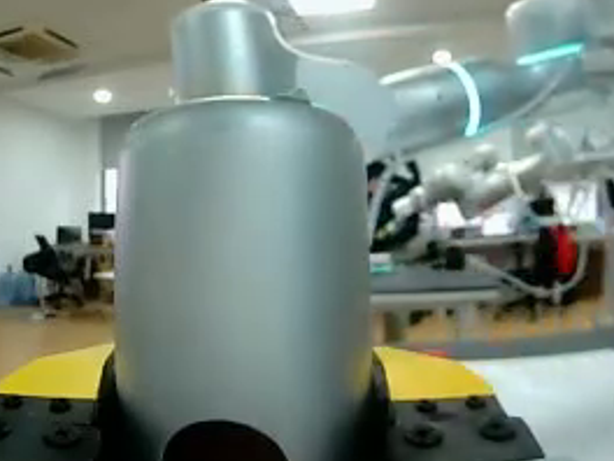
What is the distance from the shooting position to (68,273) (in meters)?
4.459

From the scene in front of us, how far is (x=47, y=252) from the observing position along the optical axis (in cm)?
437.3

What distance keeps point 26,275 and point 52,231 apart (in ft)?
2.131

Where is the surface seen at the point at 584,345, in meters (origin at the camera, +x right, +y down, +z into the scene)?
(0.451, 0.204, 0.699)

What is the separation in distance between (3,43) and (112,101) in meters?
1.739

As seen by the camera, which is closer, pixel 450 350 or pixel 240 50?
pixel 240 50

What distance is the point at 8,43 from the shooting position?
351.6cm

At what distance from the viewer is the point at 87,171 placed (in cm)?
569.0

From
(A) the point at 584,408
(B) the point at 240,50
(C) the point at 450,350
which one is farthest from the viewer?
(C) the point at 450,350

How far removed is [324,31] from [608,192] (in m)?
2.723

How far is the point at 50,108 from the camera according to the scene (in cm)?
510.2

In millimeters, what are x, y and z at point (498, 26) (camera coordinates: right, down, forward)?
(1710, -1678, 3784)

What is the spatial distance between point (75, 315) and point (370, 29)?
156.97 inches

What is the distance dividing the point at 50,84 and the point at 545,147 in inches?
189.19

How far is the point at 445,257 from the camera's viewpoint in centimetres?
217.6

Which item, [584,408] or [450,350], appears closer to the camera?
[584,408]

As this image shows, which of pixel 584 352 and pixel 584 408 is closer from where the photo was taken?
pixel 584 408

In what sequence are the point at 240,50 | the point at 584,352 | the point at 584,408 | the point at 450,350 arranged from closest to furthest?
the point at 240,50 < the point at 584,408 < the point at 584,352 < the point at 450,350

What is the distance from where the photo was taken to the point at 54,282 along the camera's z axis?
4578 millimetres

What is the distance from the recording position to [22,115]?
4779 millimetres

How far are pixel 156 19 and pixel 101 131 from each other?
9.059 ft

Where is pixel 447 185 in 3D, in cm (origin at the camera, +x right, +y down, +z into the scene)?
(53.5, -15.8, 181.7)

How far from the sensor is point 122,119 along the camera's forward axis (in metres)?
5.834
